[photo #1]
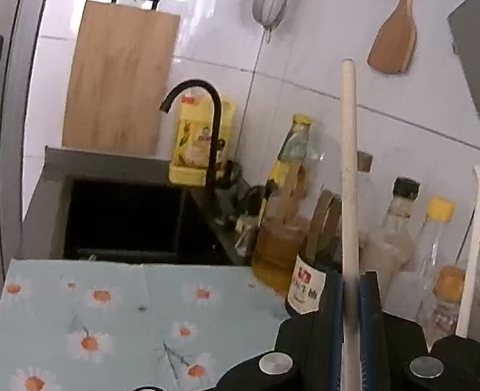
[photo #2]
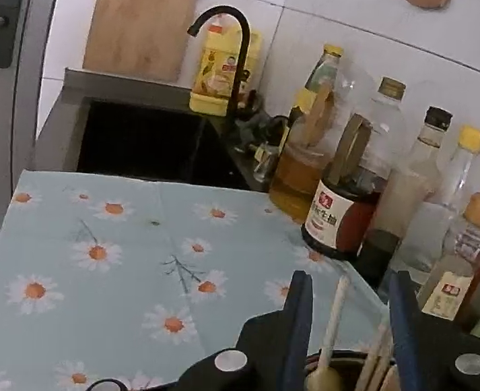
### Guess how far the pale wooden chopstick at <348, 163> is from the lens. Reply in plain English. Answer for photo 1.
Depth: 129 mm.

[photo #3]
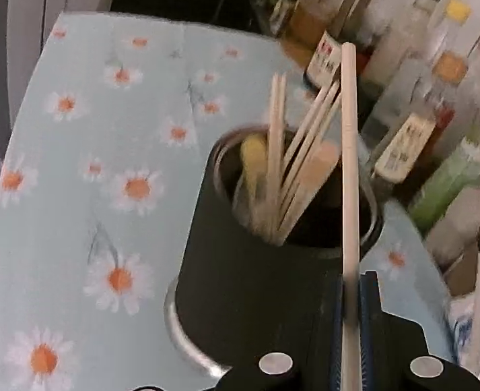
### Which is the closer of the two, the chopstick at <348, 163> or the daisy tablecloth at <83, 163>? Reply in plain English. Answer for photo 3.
The chopstick, I think.

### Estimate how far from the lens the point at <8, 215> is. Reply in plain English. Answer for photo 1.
Looks like 1048 mm.

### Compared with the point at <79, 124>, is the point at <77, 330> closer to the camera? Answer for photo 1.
Yes

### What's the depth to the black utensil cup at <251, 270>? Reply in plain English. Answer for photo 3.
The camera is 216 mm from the black utensil cup at <251, 270>.

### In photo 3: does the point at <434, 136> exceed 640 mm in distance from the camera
No

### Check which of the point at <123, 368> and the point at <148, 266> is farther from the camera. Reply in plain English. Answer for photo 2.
The point at <148, 266>, I'd say.

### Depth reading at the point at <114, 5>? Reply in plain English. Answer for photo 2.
The point at <114, 5> sits about 915 mm away.

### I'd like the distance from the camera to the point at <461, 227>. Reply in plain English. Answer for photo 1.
447 mm or so.

